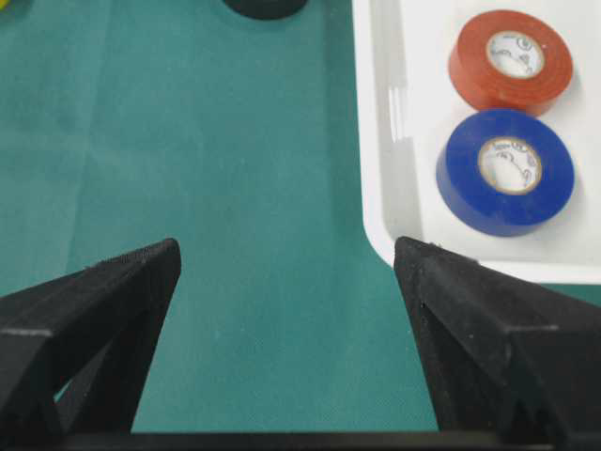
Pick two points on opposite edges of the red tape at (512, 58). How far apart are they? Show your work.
Actual size ≈ 7.4 cm
Opposite edges: (451, 55), (572, 68)
Size in pixels = √((572 − 451)² + (68 − 55)²) = 122 px
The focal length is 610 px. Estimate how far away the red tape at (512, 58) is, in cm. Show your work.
Depth = focal length × actual size / size in pixels = 610 × 7.4 / 122 = 37.0 cm
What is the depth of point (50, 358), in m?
0.09
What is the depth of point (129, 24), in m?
0.38
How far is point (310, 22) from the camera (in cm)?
39.7
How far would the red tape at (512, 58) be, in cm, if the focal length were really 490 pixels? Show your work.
Depth = focal length × actual size / size in pixels = 490 × 7.4 / 122 = 29.7 cm
